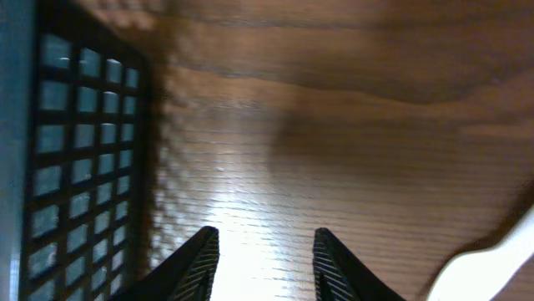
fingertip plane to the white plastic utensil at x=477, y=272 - 26mm
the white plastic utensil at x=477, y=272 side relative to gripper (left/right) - right
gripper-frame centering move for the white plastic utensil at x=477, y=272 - 107mm right, then 41mm down
